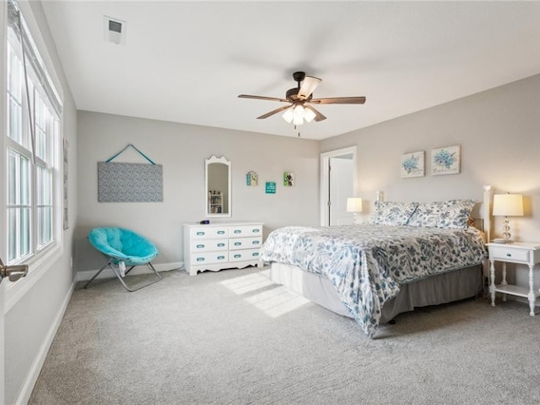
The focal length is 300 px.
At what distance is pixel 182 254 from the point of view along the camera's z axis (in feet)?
16.5

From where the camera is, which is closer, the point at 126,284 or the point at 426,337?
the point at 426,337

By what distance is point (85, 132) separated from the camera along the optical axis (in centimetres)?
435

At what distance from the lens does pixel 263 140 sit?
19.1 feet

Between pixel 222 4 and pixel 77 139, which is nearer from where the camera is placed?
pixel 222 4

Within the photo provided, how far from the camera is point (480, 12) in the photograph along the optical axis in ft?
7.38

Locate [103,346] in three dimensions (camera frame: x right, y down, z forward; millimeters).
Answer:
(-1290, 1113, 2316)

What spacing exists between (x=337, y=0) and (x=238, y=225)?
3506 mm

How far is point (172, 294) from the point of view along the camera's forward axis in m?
3.65

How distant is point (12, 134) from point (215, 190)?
3685 mm

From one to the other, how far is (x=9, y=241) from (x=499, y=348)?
334cm

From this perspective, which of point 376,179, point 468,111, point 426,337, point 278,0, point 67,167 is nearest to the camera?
point 278,0

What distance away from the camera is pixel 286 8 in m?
2.15

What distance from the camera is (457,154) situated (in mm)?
4066

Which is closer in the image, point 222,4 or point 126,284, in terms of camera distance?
point 222,4

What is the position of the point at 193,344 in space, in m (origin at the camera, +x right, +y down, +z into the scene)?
(-0.60, 1.11, 2.37)

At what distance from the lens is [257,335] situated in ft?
8.35

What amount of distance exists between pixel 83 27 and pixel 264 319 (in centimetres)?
289

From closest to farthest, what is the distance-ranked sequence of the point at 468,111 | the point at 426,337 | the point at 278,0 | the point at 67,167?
1. the point at 278,0
2. the point at 426,337
3. the point at 67,167
4. the point at 468,111

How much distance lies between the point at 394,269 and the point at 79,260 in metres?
4.10

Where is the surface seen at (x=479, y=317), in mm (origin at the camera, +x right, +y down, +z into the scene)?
(2017, 1105, 2999)

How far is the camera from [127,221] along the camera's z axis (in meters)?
4.61

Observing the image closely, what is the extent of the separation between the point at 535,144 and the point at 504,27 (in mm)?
1583
